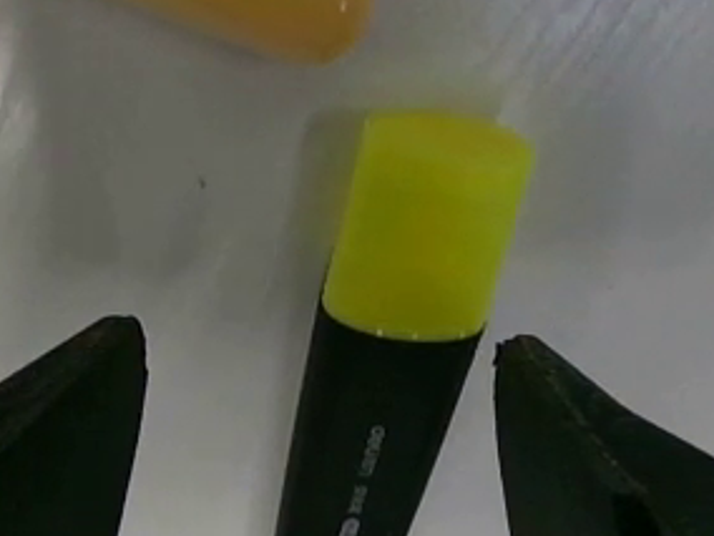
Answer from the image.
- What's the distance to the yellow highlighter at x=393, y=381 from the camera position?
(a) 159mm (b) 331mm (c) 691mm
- (a)
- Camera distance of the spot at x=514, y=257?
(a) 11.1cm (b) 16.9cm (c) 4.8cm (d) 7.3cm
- (b)
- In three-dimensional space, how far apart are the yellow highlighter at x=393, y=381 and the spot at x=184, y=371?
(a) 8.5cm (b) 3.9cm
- (b)
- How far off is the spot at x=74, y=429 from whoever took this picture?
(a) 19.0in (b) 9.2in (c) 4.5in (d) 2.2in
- (c)
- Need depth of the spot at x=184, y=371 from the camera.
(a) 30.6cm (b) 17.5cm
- (b)
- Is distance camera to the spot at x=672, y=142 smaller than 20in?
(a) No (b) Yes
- (b)
